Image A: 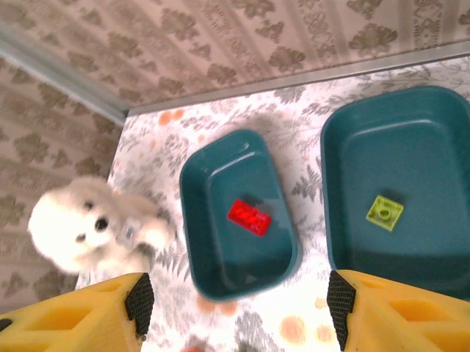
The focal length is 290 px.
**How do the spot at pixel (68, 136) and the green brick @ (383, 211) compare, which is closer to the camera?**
The green brick @ (383, 211).

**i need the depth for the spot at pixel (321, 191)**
426 millimetres.

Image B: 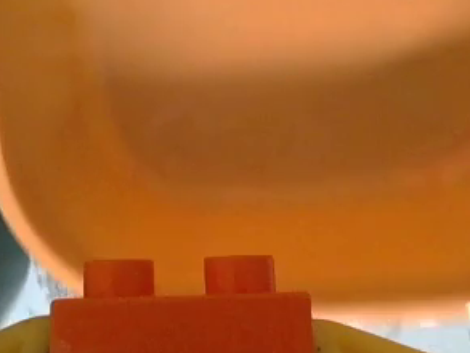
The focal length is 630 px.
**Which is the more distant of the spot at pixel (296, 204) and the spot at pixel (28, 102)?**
The spot at pixel (296, 204).

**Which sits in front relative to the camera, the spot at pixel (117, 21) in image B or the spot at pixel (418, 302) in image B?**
The spot at pixel (418, 302) in image B.

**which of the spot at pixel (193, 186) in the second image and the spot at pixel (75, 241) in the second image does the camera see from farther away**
The spot at pixel (193, 186) in the second image.

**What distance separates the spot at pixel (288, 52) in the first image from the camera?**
497 millimetres.

